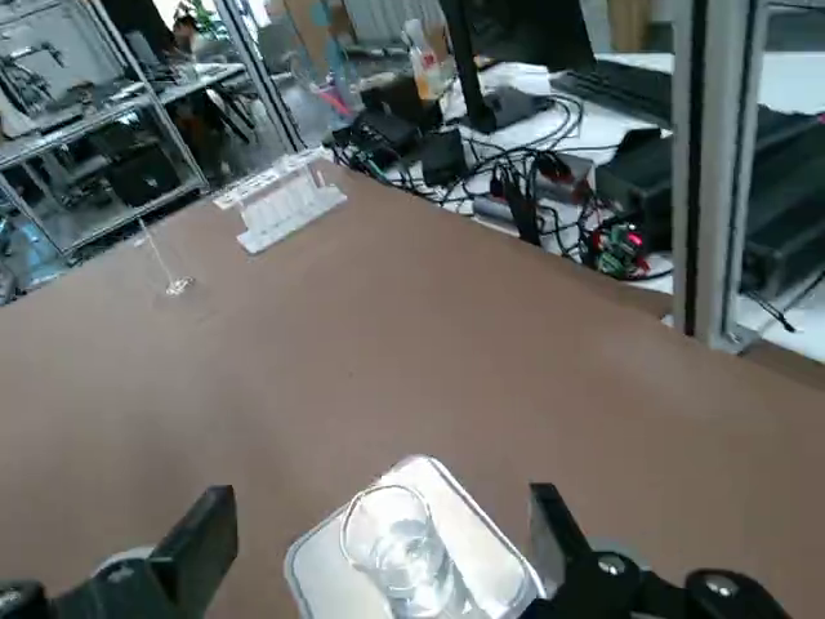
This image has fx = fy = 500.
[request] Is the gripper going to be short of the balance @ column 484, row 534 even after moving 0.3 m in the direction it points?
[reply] No.
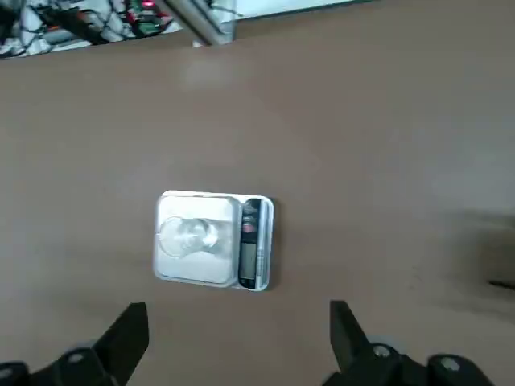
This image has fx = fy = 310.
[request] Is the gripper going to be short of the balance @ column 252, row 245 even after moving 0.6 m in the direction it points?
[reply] No.
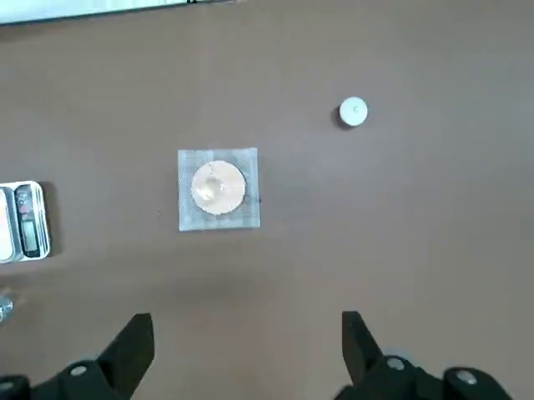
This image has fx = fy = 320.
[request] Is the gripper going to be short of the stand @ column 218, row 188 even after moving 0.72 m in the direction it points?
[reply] No.
